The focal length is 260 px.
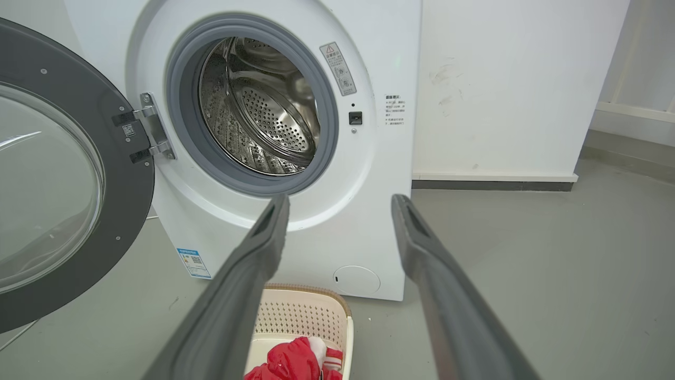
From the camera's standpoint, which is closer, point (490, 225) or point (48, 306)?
point (48, 306)

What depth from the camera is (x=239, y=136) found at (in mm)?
856

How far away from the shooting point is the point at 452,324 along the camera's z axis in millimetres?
63

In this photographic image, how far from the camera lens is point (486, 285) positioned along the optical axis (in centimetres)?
68.0

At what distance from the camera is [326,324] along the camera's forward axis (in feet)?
1.880

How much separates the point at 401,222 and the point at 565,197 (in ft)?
4.032

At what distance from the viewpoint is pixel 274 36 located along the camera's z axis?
411 millimetres

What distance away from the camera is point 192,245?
68.5cm

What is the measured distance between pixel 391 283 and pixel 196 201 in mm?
495

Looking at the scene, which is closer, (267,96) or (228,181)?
(228,181)

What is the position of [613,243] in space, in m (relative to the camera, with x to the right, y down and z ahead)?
(0.850, 0.176, 0.754)

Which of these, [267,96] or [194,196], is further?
[267,96]

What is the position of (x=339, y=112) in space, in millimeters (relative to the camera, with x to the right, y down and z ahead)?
(8, -127, 451)

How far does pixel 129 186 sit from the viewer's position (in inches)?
19.46

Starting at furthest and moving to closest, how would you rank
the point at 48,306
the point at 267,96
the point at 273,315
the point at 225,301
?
the point at 267,96 → the point at 273,315 → the point at 48,306 → the point at 225,301

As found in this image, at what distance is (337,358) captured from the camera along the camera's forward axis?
516mm

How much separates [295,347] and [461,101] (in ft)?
3.017

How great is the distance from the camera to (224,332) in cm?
6.1

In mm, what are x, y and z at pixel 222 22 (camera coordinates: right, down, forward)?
(-179, -262, 415)

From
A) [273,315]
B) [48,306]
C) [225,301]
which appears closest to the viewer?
[225,301]

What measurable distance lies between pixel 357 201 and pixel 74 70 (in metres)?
0.516

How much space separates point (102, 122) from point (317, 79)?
0.379 metres

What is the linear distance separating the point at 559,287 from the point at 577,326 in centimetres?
11.0
